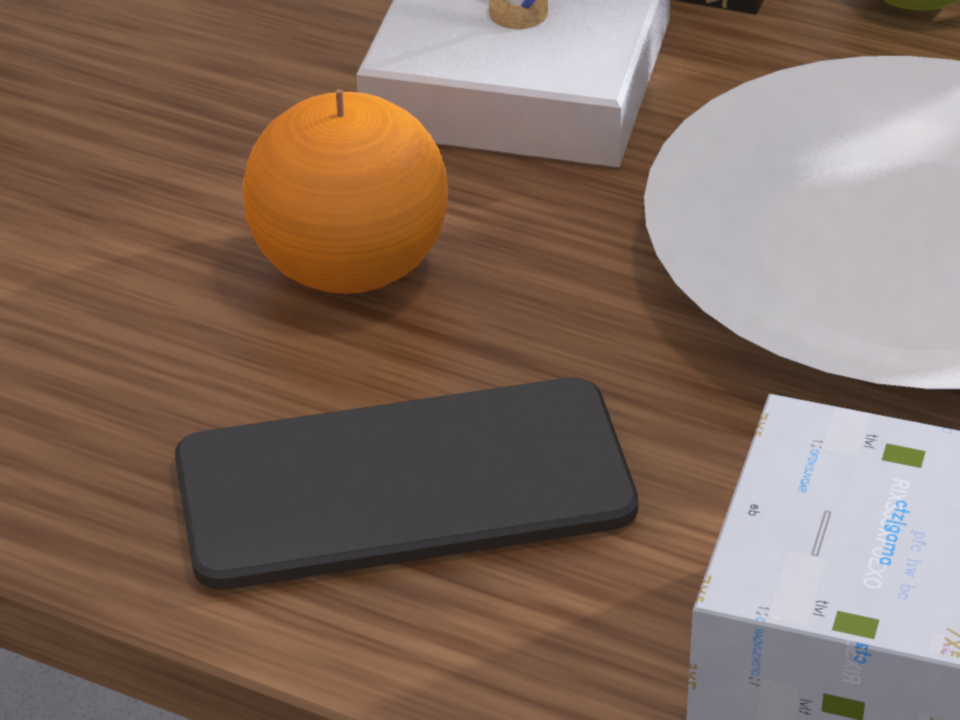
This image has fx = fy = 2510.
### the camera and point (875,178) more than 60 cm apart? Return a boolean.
true

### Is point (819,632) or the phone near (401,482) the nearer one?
point (819,632)

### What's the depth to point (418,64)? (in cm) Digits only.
96.2

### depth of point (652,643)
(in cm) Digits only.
77.4

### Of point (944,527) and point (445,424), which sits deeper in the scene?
point (445,424)

